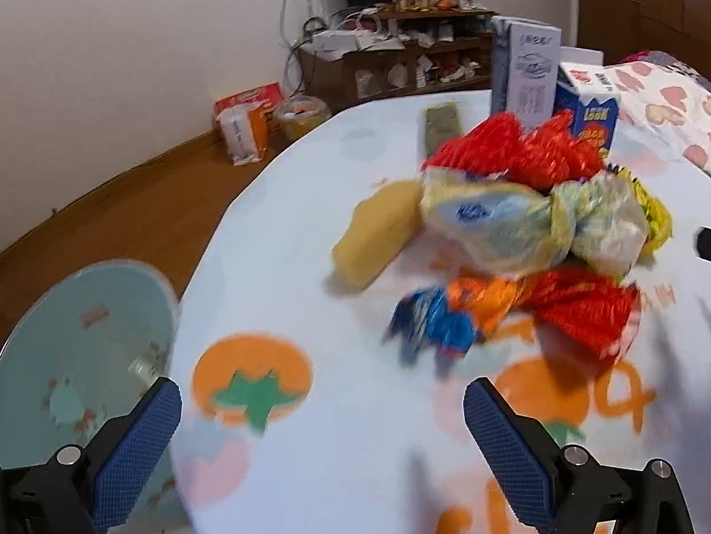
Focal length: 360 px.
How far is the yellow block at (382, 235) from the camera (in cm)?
21.4
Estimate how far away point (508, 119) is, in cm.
16.0
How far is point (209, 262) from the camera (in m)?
0.242
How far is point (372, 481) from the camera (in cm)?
13.4
